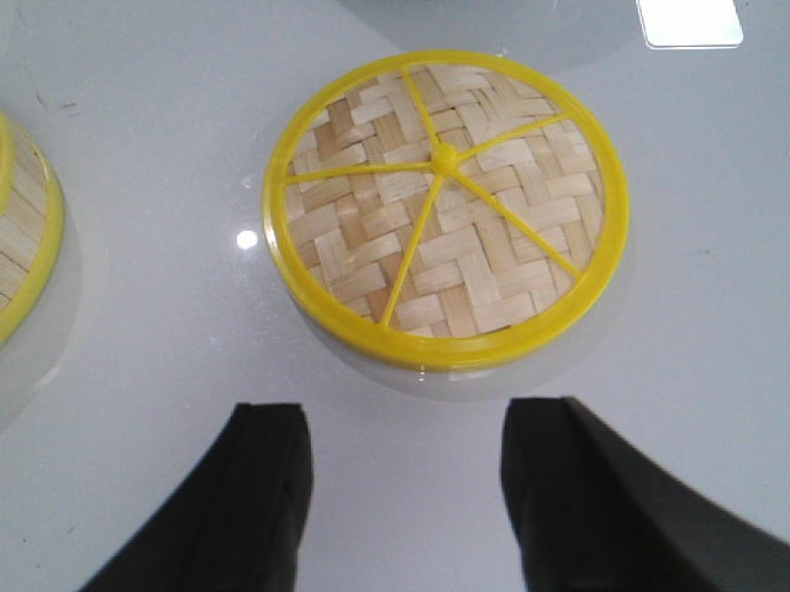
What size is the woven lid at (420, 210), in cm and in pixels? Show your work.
Actual size ~ 21.7 cm
Edge pixels: (263, 210), (628, 210)
Size in the image = 628 - 263 = 365 px
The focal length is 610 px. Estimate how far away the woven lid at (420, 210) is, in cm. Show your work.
Depth = focal length * actual size / size in the image = 610 * 21.7 / 365 = 36.3 cm
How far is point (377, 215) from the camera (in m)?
0.346
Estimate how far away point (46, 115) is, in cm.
42.4
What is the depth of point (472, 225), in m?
0.340
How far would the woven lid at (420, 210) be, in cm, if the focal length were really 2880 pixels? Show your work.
Depth = focal length * actual size / size in the image = 2880 * 21.7 / 365 = 171.2 cm
